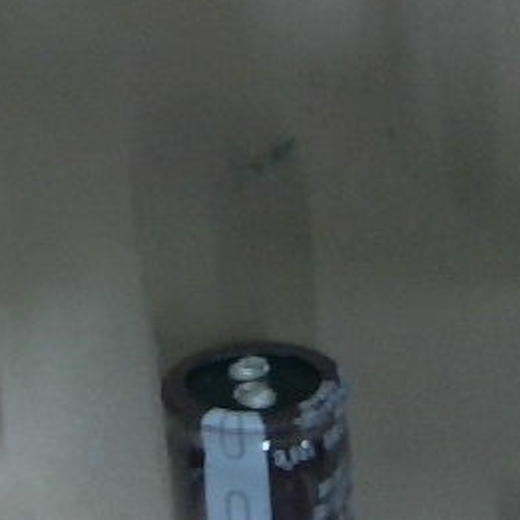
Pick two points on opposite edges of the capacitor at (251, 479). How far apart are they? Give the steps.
Real size ~ 2.7 cm
Endpoints: (176, 483), (349, 474)
Apparent size = sqrt((349 - 176)**2 + (483 - 474)**2) = 173 px
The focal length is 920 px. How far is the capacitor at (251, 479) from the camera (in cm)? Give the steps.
Depth = focal length * real size / apparent size = 920 * 2.7 / 173 = 14.4 cm
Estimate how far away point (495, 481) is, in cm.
17.1
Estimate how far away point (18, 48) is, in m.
0.15
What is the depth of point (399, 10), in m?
0.15
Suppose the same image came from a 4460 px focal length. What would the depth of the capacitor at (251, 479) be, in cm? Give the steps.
Depth = focal length * real size / apparent size = 4460 * 2.7 / 173 = 69.6 cm
